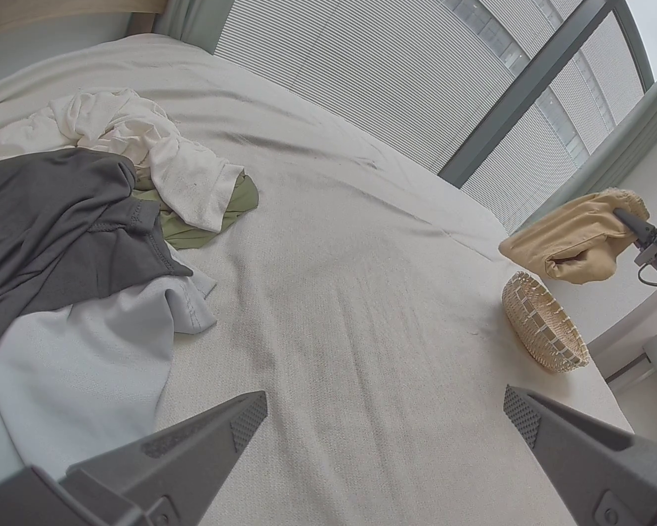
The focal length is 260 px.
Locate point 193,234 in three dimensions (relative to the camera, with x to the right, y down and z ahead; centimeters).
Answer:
(-14.4, -2.9, 26.2)

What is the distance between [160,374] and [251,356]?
75 millimetres

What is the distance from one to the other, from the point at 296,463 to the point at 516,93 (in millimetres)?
1624

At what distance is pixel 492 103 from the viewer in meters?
1.057

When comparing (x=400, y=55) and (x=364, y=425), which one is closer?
(x=364, y=425)

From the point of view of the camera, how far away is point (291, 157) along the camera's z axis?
1.587 ft

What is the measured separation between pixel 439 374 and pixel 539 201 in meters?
1.773

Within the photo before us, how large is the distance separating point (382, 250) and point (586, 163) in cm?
177.5

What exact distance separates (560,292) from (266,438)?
213.2 centimetres

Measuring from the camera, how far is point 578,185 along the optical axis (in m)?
1.123

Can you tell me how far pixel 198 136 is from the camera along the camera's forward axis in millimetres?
384

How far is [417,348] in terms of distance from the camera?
30.4 centimetres

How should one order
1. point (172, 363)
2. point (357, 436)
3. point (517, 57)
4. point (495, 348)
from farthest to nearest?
point (517, 57)
point (495, 348)
point (357, 436)
point (172, 363)

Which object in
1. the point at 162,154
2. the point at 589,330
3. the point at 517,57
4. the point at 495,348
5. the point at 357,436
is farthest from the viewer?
the point at 589,330

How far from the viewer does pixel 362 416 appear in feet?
0.709

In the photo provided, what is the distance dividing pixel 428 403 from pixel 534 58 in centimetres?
166.9

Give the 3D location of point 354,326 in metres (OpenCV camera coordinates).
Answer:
(0.028, 0.072, 0.286)

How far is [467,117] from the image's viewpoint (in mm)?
1130

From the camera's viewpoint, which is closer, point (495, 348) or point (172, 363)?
point (172, 363)

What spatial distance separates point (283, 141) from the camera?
50.5cm

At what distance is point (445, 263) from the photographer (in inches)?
19.77

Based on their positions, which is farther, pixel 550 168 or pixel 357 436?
pixel 550 168

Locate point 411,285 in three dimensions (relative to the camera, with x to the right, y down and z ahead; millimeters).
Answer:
(129, 36, 389)
